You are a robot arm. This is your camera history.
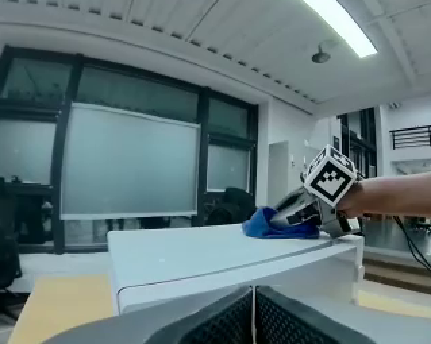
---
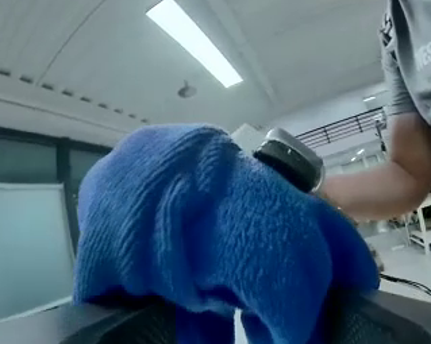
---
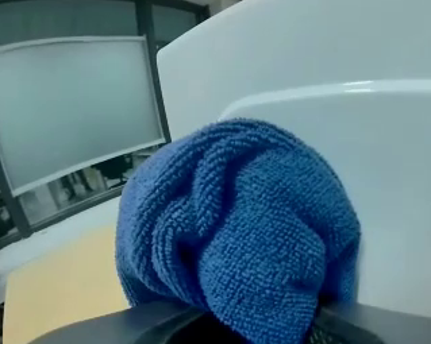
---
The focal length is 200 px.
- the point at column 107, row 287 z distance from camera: 0.30 metres.
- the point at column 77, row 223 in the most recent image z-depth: 1.76 metres.
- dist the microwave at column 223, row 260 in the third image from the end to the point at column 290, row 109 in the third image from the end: 3.70 metres.
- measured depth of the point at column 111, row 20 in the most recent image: 2.01 metres.
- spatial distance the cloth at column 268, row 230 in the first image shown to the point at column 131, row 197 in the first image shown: 2.43 metres.
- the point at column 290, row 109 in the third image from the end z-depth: 3.47 metres.
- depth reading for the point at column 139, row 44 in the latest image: 2.23 metres.
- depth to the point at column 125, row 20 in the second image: 1.53 metres.
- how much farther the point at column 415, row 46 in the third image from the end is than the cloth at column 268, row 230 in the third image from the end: 1.19 metres.
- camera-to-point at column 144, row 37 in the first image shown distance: 2.19 metres.
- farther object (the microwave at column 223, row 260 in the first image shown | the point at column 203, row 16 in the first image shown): The point at column 203, row 16 in the first image shown.
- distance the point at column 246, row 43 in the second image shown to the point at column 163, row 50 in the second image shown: 0.83 metres.
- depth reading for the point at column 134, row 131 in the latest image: 2.33 metres.
